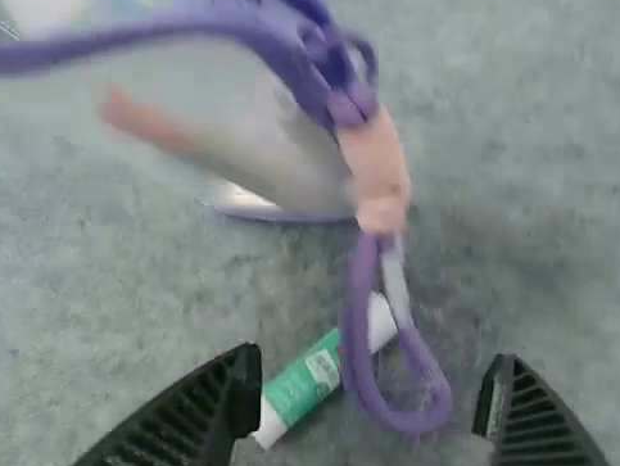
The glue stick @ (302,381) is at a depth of 0.241 m.
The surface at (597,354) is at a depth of 0.235 m.
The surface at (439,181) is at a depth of 0.321 m.
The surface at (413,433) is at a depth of 0.232 m.
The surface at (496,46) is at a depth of 0.391 m.
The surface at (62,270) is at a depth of 0.347 m.
